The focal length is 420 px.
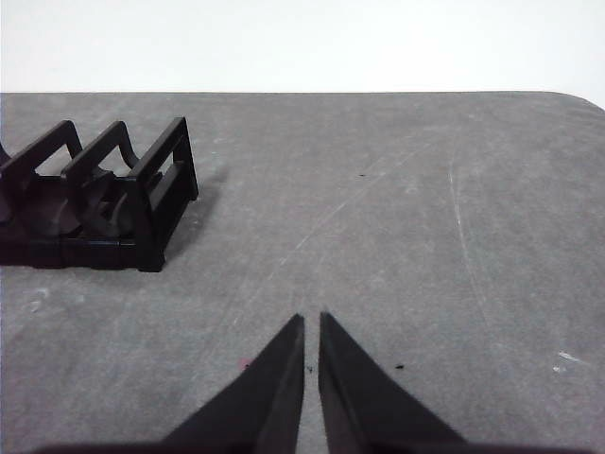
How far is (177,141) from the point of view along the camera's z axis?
1.180ft

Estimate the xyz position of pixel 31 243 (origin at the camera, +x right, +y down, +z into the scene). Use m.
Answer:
(-0.204, 0.013, 0.314)

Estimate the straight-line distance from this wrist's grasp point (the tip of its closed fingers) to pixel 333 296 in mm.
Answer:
179

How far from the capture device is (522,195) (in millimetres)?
421

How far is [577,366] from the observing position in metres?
0.253

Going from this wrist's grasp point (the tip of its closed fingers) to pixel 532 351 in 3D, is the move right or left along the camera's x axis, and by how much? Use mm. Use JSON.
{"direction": "right", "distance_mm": 135}

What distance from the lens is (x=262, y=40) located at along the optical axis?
0.654 meters

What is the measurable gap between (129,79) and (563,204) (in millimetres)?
633

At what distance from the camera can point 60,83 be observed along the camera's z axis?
68.5 centimetres

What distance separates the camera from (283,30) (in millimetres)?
646

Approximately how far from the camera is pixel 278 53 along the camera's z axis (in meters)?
0.664

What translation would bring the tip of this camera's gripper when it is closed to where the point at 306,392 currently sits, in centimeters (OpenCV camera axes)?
(-0.3, 6.3, 11.2)

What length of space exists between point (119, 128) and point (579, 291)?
0.384 meters

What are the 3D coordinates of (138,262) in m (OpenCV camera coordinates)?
(-0.128, 0.028, 0.320)

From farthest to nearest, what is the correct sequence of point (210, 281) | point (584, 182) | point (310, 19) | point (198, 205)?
point (310, 19)
point (584, 182)
point (198, 205)
point (210, 281)

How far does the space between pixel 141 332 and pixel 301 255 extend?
0.419 feet

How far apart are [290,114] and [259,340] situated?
0.411m

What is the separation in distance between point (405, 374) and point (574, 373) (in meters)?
0.099

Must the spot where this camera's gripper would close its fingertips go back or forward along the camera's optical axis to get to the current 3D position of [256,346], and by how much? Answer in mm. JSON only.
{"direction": "forward", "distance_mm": 140}

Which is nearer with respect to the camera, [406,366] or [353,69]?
[406,366]

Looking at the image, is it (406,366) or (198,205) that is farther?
(198,205)

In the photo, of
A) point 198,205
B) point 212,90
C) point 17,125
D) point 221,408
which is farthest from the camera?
point 212,90

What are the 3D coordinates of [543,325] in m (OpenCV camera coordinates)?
(0.152, 0.065, 0.279)

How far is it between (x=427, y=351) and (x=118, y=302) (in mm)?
207

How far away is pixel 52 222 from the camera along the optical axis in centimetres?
32.3

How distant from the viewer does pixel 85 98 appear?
654 millimetres

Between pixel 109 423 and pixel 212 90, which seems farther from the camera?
pixel 212 90
